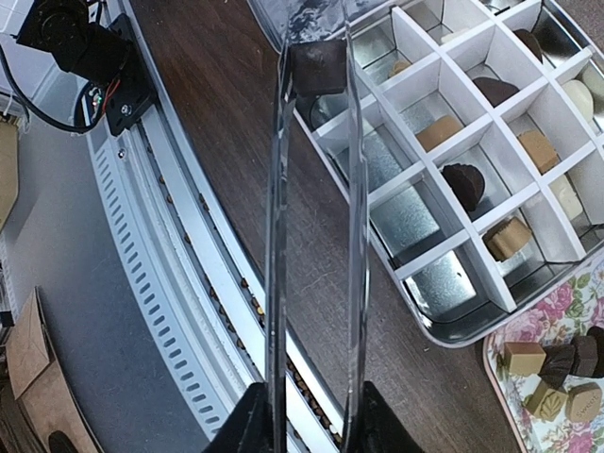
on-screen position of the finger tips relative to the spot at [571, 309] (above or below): below
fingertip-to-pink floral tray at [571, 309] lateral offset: 7in to the right
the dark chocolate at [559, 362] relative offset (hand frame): 6in to the right, 2in down, 1in forward
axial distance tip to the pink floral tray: 2in
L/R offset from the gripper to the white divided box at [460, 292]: 4in to the right
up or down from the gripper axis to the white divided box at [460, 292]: down
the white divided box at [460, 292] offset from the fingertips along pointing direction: 3in
